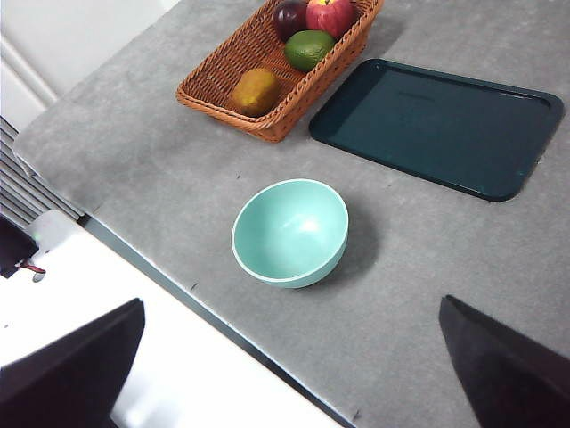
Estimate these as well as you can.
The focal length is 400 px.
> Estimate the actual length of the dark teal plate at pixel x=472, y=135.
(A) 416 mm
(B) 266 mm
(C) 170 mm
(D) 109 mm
B
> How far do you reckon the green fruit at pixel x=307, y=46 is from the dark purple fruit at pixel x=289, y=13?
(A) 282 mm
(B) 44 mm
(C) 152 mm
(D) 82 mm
D
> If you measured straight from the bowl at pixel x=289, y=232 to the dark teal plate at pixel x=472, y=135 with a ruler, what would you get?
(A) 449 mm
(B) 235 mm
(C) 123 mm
B
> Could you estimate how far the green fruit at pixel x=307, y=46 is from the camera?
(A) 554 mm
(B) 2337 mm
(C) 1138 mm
A
